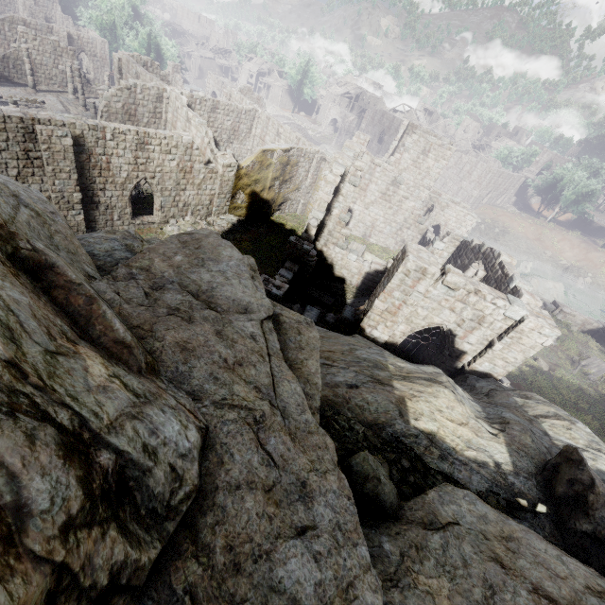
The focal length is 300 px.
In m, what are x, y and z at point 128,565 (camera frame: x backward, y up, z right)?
(-1.52, -1.32, -0.88)

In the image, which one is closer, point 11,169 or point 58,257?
point 58,257

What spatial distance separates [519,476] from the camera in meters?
5.75

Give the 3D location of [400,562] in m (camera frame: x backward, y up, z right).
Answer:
(-3.13, -2.70, 1.01)

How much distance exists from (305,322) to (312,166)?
26171mm

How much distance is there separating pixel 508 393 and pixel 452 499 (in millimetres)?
6274

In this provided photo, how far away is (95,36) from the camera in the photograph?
43250 mm

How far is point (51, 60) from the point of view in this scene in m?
33.4

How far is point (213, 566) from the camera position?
2100mm

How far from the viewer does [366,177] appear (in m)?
27.5

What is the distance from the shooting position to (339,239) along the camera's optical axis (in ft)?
70.9

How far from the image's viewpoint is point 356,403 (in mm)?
5754

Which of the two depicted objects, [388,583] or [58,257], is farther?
[58,257]

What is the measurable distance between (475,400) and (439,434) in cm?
310

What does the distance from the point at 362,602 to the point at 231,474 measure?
136 cm

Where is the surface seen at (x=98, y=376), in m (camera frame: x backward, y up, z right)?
(-2.25, -0.55, -1.52)

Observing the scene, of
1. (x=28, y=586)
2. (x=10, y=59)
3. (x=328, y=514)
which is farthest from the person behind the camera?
(x=10, y=59)

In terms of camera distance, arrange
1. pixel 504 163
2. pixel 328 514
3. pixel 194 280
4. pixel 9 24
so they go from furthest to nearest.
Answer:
1. pixel 504 163
2. pixel 9 24
3. pixel 194 280
4. pixel 328 514

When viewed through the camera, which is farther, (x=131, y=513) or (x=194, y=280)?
(x=194, y=280)

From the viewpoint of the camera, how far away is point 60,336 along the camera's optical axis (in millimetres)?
2396

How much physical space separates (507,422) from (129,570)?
7861 millimetres

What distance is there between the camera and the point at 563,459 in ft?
18.9

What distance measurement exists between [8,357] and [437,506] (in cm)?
483
